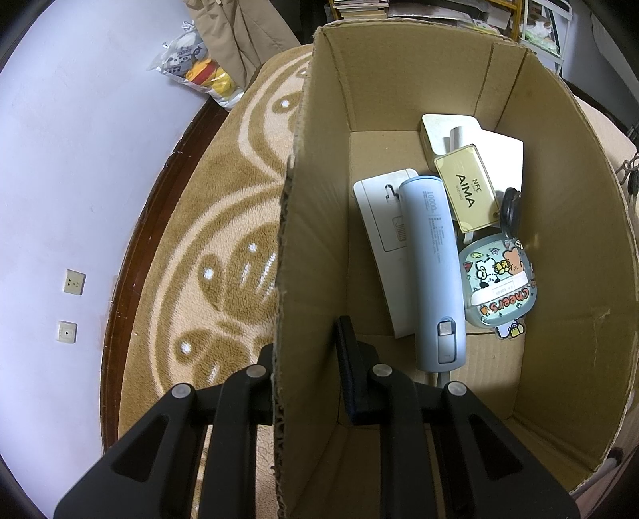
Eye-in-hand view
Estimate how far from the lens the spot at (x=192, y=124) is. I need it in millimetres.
about 868 millimetres
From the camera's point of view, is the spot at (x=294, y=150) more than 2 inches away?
yes
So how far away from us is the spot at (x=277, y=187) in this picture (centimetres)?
about 22.0 centimetres
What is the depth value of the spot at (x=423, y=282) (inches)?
about 4.7 inches
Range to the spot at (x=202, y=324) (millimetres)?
about 205 millimetres
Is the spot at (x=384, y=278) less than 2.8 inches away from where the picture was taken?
no
